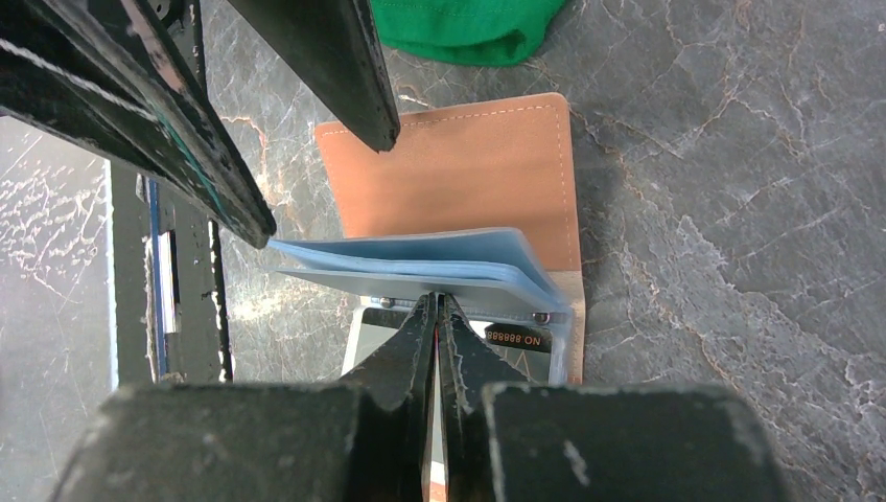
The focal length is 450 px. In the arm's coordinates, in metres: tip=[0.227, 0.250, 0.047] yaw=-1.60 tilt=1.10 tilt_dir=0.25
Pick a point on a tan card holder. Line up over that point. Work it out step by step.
Tan card holder: at (474, 169)
Where the gripper would land: (485, 305)
Gap right in the picture ≈ 0.013 m, after correcting for the viewing angle (in raw pixels, the point is left of the landing spot)
Gap up in the picture ≈ 0.045 m
Picture right, in the arm's axes = (cos(yaw), sin(yaw)) = (cos(-1.60), sin(-1.60)) = (-0.029, -1.000)
Picture up, in the arm's axes = (-sin(yaw), cos(yaw)) = (1.000, -0.029)
Move = gap right × picture right + gap up × picture up = 0.013 × (-0.029, -1.000) + 0.045 × (1.000, -0.029) = (0.045, -0.014) m
Target = tip + move = (0.227, 0.250) + (0.045, -0.014) = (0.272, 0.236) m
Length of the move = √(0.045² + (-0.014)²) = 0.047 m
Lined up already (within 0.02 m)? 0.047 ≥ 0.02, so no
